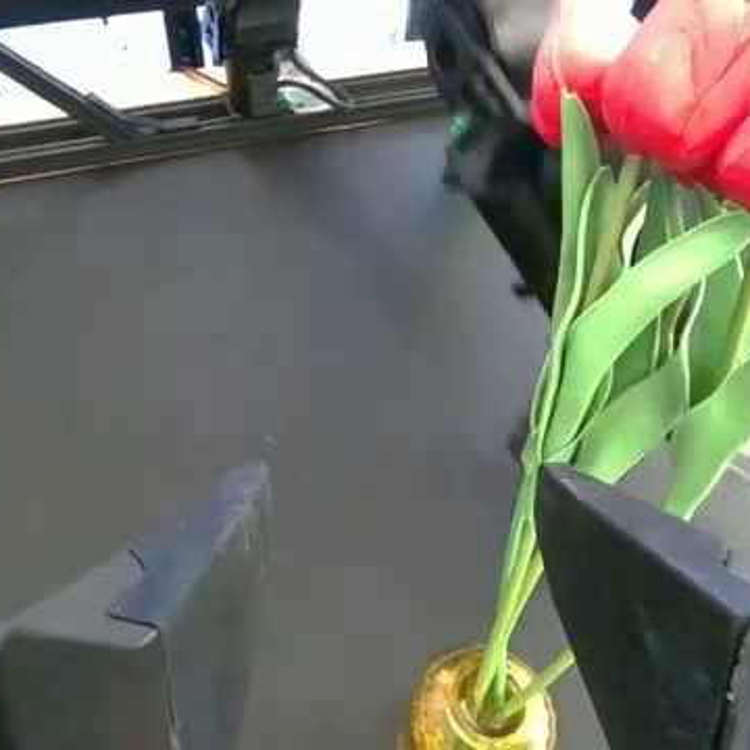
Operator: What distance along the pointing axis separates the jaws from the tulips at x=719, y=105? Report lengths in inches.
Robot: 2.0 in
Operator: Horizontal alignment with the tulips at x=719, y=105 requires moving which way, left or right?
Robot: Right
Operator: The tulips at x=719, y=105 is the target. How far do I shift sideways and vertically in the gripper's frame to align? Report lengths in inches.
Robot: Right 2.5 in / up 2.3 in
